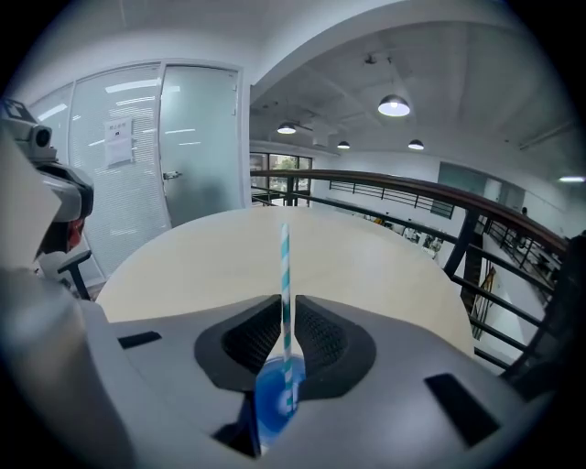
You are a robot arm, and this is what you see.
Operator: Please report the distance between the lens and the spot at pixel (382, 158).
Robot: Roughly 4.84 meters.
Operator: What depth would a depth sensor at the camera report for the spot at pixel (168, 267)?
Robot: About 0.31 meters from the camera.
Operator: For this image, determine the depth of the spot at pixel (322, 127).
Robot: 3.83 meters.
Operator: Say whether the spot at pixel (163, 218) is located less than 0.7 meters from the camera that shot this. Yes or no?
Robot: No
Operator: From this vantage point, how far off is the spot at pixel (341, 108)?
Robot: About 3.57 meters from the camera.
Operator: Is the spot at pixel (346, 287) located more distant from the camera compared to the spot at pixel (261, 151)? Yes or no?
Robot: No
